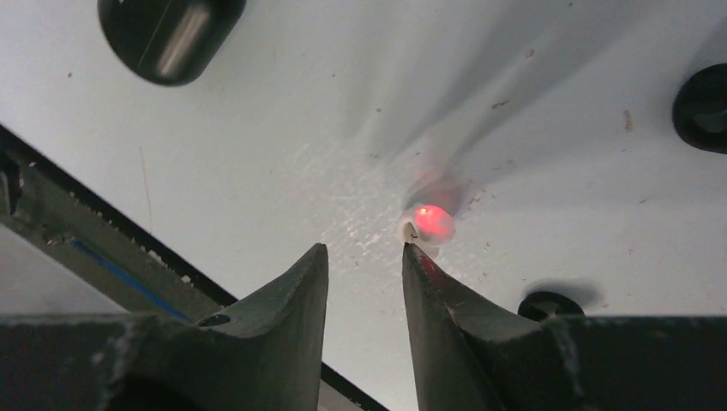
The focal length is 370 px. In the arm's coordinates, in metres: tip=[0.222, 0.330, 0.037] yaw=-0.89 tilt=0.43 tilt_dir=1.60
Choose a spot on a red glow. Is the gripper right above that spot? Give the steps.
Red glow: pixel (432, 218)
Spot straight below the gripper: (383, 215)
Error right in the image ≈ 0.022 m
Error up in the image ≈ 0.007 m
Image right, in the arm's axes = (cos(yaw), sin(yaw)) = (cos(-0.89), sin(-0.89)) = (0.629, -0.777)
Image up, in the arm's axes = (-sin(yaw), cos(yaw)) = (0.777, 0.629)
Move = error right * image right + error up * image up = 0.022 * (0.629, -0.777) + 0.007 * (0.777, 0.629) = (0.019, -0.013) m
New position = tip + move = (0.222, 0.330) + (0.019, -0.013) = (0.241, 0.317) m
Length of the move = sqrt(0.019^2 + (-0.013)^2) = 0.023 m
Lined up (within 0.02 m)? 0.023 >= 0.02, so no
